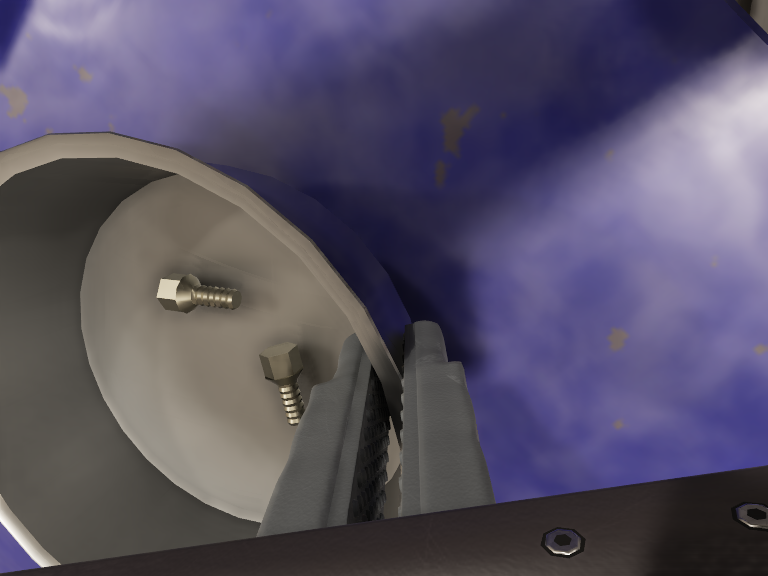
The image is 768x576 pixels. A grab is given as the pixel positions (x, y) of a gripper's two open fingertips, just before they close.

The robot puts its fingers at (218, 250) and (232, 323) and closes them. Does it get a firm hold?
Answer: Yes

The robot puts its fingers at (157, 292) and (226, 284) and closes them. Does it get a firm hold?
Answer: No

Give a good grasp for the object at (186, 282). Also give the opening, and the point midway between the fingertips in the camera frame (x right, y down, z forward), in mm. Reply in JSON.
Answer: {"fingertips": [[206, 244], [216, 334]], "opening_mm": 37, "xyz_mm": [-67, 1, 219]}

